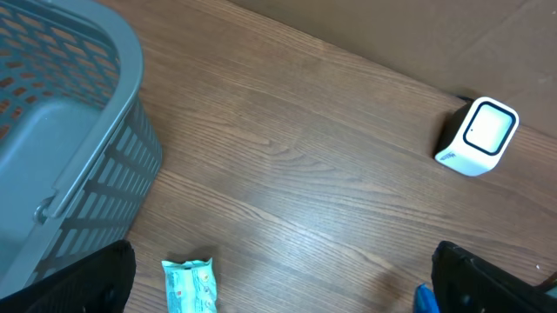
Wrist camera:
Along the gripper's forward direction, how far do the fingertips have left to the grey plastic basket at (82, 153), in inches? 4.9 inches
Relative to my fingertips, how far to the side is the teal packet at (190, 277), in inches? Left by 5.2 inches
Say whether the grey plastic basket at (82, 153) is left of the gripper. Yes
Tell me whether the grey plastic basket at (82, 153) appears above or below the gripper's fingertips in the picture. Above
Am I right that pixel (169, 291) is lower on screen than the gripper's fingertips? Yes
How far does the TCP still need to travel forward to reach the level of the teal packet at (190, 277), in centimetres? 22.1 centimetres
